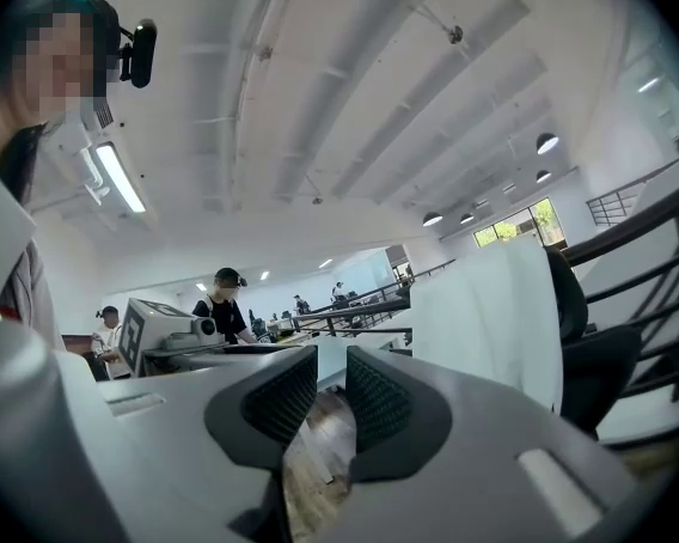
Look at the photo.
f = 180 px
Of the garment at pixel 491,316 and pixel 201,212, is the latter farther from the camera? Format: JSON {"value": true}
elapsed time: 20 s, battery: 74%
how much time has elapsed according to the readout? 20 seconds have elapsed.
Depth estimate for pixel 292,236, please. (in meters) Format: JSON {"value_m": 4.0}
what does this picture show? a fisheye view past a gripper's two dark fingers into a large white room with people working and railings along the side.
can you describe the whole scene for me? it's a wide fisheye view inside a bright, white-walled building with a high sloped ceiling, hanging lamps and dark metal railings. a light-coloured gripper with two dark textured fingers fills the foreground, with a pale cloth hanging just beyond it on the right. several people are around the room, including one close up on the left with a device strapped to their head.
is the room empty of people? no, there are several people
